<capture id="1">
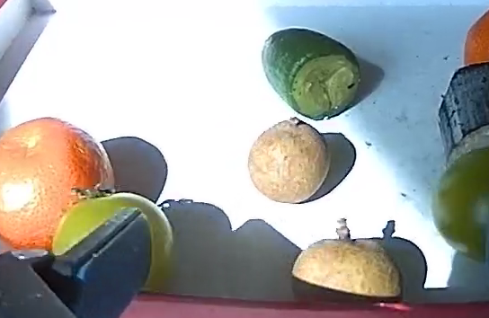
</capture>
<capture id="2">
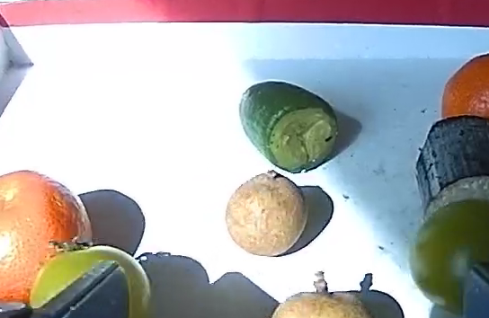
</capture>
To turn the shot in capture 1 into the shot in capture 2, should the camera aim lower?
No.
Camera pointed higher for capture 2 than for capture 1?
Yes.
